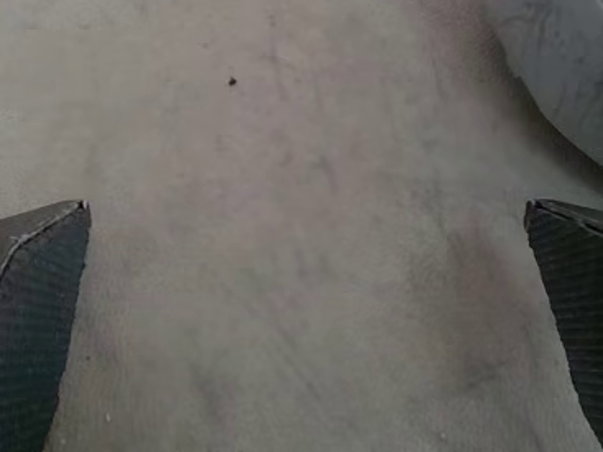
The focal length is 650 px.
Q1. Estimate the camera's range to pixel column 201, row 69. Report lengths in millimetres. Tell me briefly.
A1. Relative to the camera, pixel column 201, row 69 sits at a depth of 103 mm.

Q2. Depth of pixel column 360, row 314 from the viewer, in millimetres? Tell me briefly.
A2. The camera is separated from pixel column 360, row 314 by 85 mm.

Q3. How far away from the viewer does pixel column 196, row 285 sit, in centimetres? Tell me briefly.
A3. The estimated depth of pixel column 196, row 285 from the camera is 8.3 cm.

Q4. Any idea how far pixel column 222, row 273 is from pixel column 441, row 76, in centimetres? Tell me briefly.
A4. Taking depth into account, pixel column 222, row 273 and pixel column 441, row 76 are 5.2 cm apart.

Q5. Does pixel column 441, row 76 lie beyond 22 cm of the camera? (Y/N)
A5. N.

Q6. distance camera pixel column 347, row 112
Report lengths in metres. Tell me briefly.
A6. The distance between the lens and pixel column 347, row 112 is 0.103 m.

